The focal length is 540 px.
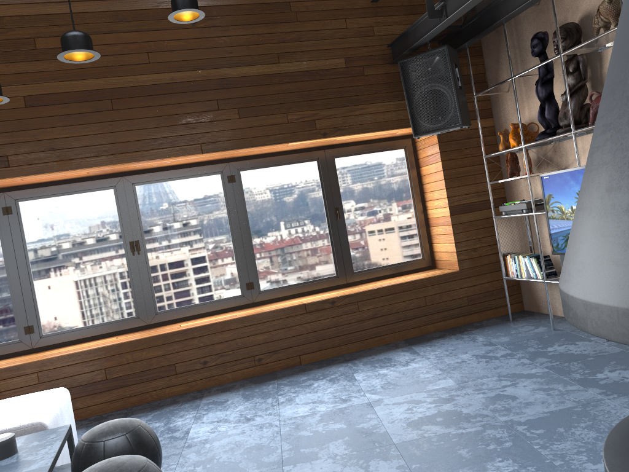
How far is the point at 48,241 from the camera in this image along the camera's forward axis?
4698 millimetres

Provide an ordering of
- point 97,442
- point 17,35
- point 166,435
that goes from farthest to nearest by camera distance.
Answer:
point 17,35
point 166,435
point 97,442

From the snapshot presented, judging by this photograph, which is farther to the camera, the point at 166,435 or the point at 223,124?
the point at 223,124

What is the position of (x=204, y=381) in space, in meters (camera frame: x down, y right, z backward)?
(1.24, -0.93, -4.58)

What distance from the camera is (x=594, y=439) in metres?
2.56

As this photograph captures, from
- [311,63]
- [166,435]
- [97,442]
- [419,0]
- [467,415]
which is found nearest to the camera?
[97,442]

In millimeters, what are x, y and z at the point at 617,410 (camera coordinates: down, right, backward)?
(914, 1571, -2829)

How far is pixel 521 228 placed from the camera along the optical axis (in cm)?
517

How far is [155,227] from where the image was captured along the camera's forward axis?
4953 mm

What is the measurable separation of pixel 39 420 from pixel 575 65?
4302 millimetres

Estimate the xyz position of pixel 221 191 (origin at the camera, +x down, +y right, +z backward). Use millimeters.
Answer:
(-408, -875, -5125)

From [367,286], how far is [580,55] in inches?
104

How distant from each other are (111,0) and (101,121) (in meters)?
0.99

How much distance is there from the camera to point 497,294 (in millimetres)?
5390

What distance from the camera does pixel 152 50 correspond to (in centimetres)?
453

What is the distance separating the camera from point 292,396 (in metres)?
3.98

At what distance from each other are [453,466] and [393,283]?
2669mm

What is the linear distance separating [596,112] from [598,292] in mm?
3049

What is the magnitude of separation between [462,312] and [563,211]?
159cm

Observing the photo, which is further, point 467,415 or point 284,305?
point 284,305

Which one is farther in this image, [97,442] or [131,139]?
[131,139]

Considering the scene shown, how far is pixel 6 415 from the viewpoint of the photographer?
3.06 m

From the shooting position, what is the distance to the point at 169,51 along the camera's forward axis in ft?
15.0
